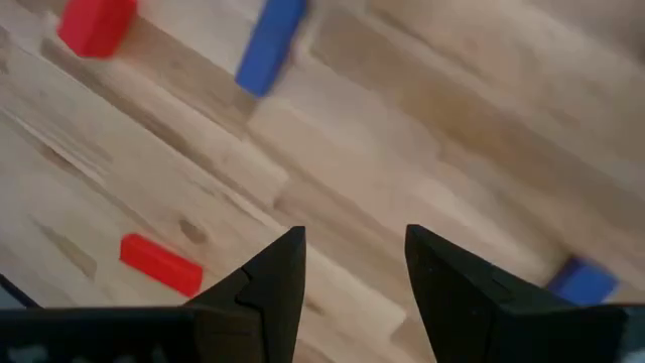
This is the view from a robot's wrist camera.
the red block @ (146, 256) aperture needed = 3.1 cm
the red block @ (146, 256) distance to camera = 32.3 cm
